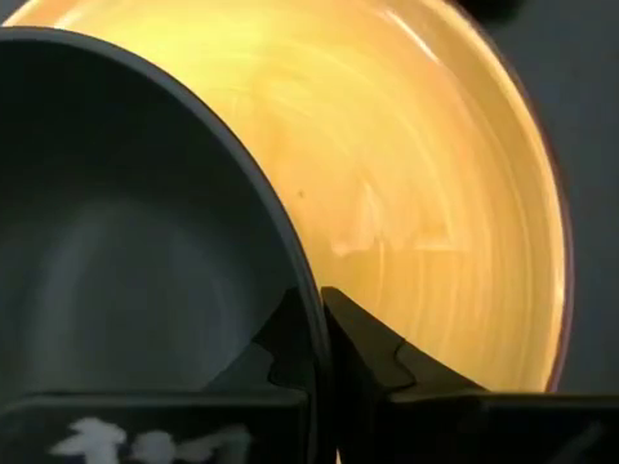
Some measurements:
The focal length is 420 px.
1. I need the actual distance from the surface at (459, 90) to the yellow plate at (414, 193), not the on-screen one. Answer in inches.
The distance is about 1.5 in.
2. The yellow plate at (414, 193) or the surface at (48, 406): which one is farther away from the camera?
The yellow plate at (414, 193) is deeper.
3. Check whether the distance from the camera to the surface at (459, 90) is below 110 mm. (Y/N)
N
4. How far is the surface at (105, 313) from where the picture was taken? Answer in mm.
It's roughly 136 mm from the lens.
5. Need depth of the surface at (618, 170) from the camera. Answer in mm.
It's 153 mm away.
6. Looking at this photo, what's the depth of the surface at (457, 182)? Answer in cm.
That's 14.4 cm.
